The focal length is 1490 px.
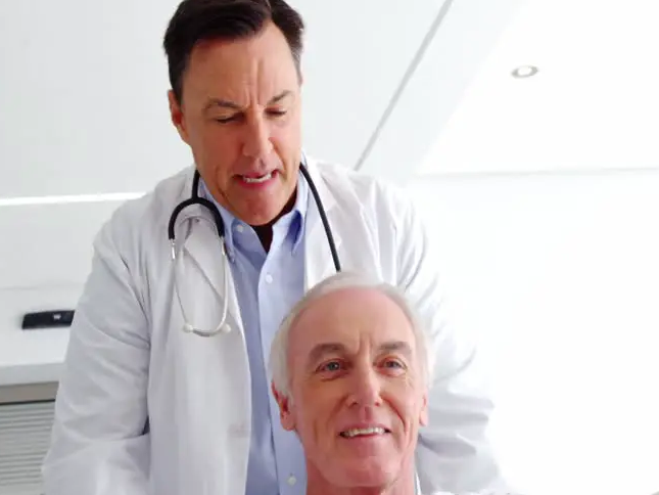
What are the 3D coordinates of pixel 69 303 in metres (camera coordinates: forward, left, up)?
(5.67, 0.98, -0.21)

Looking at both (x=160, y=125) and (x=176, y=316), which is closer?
(x=176, y=316)

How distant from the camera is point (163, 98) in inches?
167

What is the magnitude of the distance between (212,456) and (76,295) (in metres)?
3.84

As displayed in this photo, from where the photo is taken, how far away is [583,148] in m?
5.87

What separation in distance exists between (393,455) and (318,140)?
310 cm

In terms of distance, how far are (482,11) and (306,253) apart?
198 cm

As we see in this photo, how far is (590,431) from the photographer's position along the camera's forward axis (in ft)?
19.3

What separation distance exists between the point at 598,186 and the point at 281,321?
4.39 meters

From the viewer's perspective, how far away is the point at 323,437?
1.70 m

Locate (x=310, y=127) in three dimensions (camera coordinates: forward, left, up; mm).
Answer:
(4590, 59, 369)

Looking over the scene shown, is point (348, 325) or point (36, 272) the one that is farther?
point (36, 272)

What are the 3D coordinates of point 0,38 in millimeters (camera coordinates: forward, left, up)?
(3767, 819, 521)

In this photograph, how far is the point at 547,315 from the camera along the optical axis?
5.94 m

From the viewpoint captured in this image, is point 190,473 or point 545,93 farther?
point 545,93

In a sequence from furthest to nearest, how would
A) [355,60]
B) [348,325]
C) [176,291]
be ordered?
1. [355,60]
2. [176,291]
3. [348,325]

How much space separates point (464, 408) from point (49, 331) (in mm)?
3790

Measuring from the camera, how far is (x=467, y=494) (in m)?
1.77

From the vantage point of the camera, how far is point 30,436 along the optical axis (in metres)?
5.85

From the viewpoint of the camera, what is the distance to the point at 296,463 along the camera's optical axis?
6.57 feet

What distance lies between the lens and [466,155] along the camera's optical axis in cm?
586

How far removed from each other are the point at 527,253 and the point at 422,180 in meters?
0.52

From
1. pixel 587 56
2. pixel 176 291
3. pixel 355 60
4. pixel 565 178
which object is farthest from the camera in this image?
pixel 565 178
